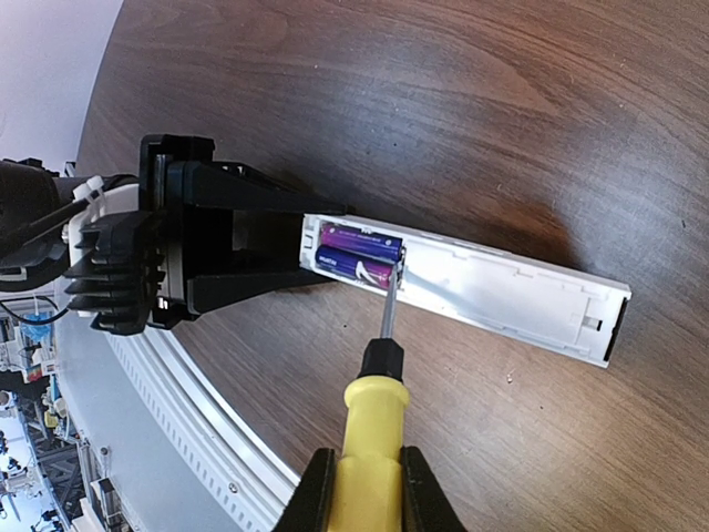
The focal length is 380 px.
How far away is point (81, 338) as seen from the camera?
1.634 ft

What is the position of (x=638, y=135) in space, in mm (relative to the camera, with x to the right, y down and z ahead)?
(116, -53, 121)

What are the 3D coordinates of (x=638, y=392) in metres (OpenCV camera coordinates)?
(0.121, 0.056, 0.126)

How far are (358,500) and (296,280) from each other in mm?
131

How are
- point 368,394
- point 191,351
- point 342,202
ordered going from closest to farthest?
point 368,394, point 342,202, point 191,351

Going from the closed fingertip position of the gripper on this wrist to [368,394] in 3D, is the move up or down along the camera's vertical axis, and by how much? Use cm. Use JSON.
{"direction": "up", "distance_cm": 1.9}

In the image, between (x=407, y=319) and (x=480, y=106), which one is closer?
(x=480, y=106)

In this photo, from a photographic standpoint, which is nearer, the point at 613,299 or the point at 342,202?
the point at 613,299

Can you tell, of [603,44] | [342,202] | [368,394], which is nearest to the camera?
[368,394]

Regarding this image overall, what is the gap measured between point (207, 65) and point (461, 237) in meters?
0.251

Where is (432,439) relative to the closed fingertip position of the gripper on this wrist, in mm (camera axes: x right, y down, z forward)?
(37, 38, 89)

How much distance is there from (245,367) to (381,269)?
0.151 meters

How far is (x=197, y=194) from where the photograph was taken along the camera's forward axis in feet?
0.532

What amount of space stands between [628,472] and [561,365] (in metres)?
0.068

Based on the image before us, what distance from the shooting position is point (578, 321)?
118mm

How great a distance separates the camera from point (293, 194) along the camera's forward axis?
17.4 centimetres

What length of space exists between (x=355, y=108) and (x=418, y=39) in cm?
5.1

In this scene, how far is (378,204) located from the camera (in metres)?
0.190

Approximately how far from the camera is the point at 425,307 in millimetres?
153

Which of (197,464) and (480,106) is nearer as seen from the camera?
(480,106)

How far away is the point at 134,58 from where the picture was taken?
35.4cm

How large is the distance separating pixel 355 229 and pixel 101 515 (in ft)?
3.261

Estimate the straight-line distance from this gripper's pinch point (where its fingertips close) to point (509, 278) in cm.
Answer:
8.3

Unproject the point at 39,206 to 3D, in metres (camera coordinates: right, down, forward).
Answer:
(-0.161, -0.029, 0.140)

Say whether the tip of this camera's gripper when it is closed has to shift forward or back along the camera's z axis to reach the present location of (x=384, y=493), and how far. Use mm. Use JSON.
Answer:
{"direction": "back", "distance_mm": 23}

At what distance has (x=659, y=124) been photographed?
0.376 feet

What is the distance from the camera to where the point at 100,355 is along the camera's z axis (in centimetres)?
44.4
